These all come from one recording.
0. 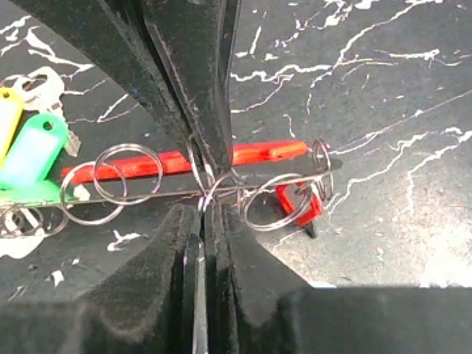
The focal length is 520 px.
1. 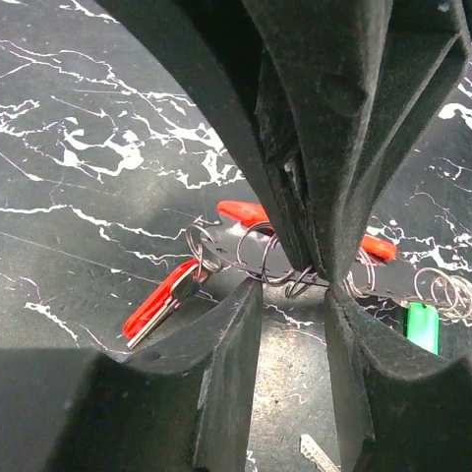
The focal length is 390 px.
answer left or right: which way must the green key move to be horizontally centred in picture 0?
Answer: right
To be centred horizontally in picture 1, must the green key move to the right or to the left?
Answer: left
